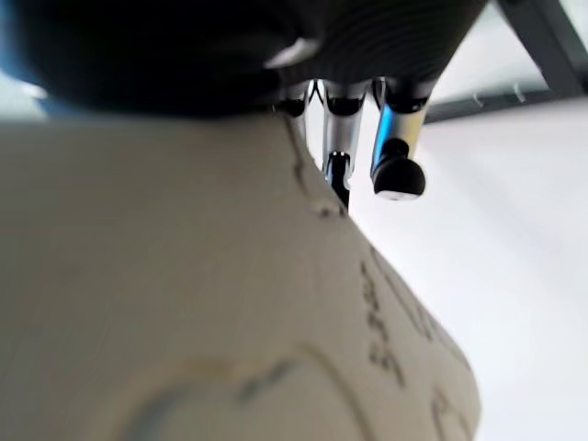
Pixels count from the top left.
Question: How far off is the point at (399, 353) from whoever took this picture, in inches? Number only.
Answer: 3.0

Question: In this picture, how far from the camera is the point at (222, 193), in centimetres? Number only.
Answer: 6.8

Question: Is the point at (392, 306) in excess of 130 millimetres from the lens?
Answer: no

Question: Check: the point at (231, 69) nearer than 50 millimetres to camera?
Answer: no

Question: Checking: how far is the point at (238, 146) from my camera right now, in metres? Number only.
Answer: 0.074

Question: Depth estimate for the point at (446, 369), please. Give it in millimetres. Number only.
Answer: 88

